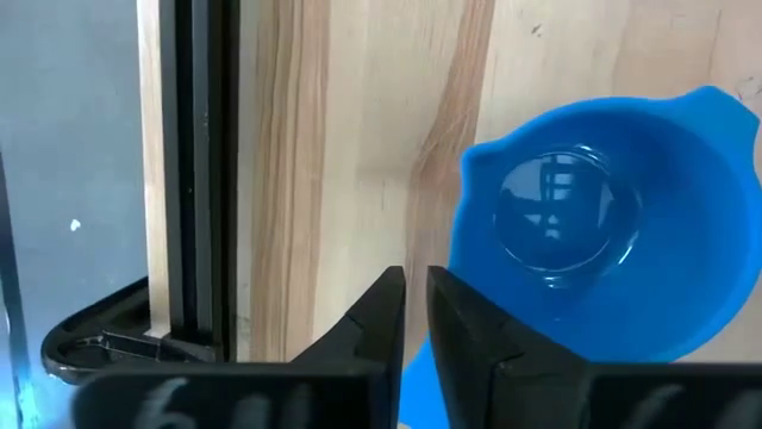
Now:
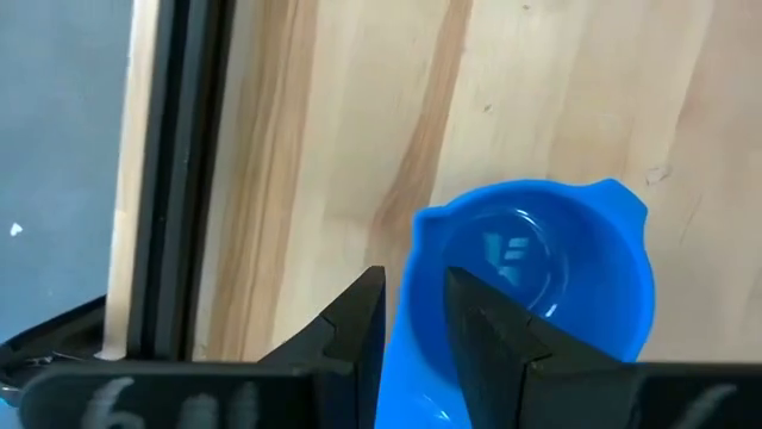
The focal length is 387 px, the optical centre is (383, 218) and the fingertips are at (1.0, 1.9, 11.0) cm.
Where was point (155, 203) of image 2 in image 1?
[180, 173]
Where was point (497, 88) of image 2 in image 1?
[545, 5]
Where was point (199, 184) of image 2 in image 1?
[223, 151]
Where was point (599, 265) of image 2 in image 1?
[687, 194]
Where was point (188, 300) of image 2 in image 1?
[226, 275]
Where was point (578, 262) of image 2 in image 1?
[657, 191]
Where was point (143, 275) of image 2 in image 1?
[178, 253]
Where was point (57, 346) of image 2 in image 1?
[107, 326]
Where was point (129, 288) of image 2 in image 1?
[166, 267]
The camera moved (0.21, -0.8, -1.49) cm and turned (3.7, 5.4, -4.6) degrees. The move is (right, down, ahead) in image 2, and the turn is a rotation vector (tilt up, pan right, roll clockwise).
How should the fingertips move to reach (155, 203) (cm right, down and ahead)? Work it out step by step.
In image 1: (180, 173)
Lens distortion: small
Corrected for the turn = (180, 173) rotated by (-3.7, -5.4, 4.6) degrees = (136, 178)
Parallax in y = 178 − 203 = -25 px
Pixels from centre = 178 − 218 = -40 px
Depth = (focal length × move down − pixels from centre × move ahead) ÷ parallax = (387 × (-0.8) − (-40) × (-1.49)) ÷ (-25) = (-309.6 − 59.6) ÷ (-25) = -369.2 ÷ (-25) = 14.8 cm
Right of the camera = (x − centre x) × depth ÷ focal length = (155 − 383) × 14.8 ÷ 387 = -8.7 cm
Down from the camera = (y − centre y) × depth ÷ focal length = (203 − 218) × 14.8 ÷ 387 = -0.6 cm
Offset = (right, down, depth) − fingertips = (-8.7, -0.6, 14.8) − (1.0, 1.9, 11.0) = (-9.7, -2.5, 3.8) cm
Between the fingers? no
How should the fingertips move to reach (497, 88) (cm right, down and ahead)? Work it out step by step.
In image 1: (545, 5)
Lens distortion: small
Corrected for the turn = (545, 5) rotated by (-3.7, -5.4, 4.6) degrees = (514, 54)
Parallax in y = 54 − 88 = -34 px
Pixels from centre = 54 − 218 = -164 px
Depth = (focal length × move down − pixels from centre × move ahead) ÷ parallax = (387 × (-0.8) − (-164) × (-1.49)) ÷ (-34) = (-309.6 − 244.36) ÷ (-34) = -553.96 ÷ (-34) = 16.3 cm
Right of the camera = (x − centre x) × depth ÷ focal length = (497 − 383) × 16.3 ÷ 387 = 4.8 cm
Down from the camera = (y − centre y) × depth ÷ focal length = (88 − 218) × 16.3 ÷ 387 = -5.5 cm
Offset = (right, down, depth) − fingertips = (4.8, -5.5, 16.3) − (1.0, 1.9, 11.0) = (3.8, -7.4, 5.3) cm
Between the fingers? no
